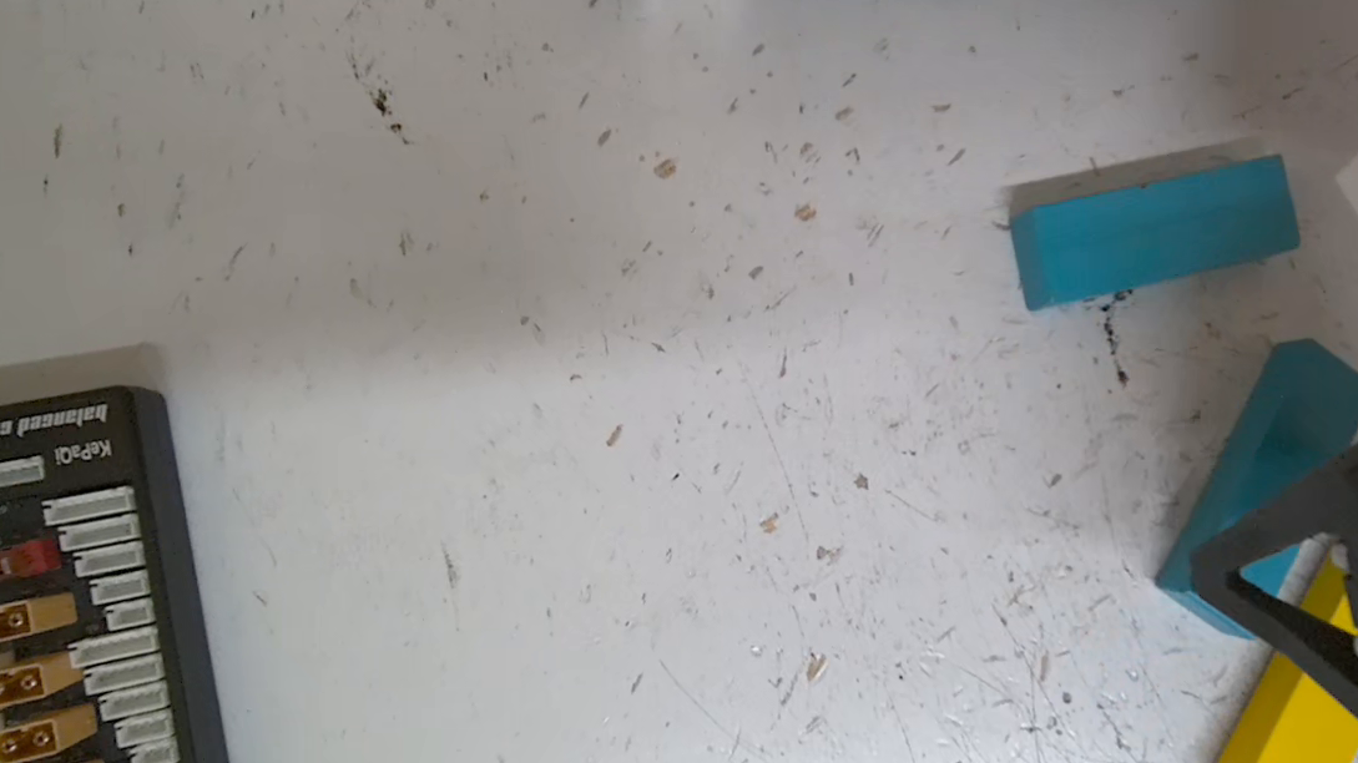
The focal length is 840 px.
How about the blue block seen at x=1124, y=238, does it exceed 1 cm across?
Yes.
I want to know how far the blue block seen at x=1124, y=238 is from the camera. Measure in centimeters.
About 26.4 cm.
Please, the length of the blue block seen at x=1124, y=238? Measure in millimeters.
About 93 mm.
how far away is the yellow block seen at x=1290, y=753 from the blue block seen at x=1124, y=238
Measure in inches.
About 6.5 in.
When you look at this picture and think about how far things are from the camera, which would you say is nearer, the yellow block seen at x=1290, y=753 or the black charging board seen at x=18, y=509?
The black charging board.
